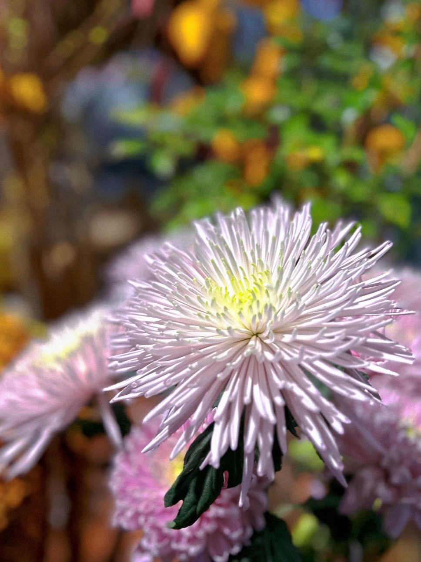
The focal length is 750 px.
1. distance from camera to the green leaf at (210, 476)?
0.315 m
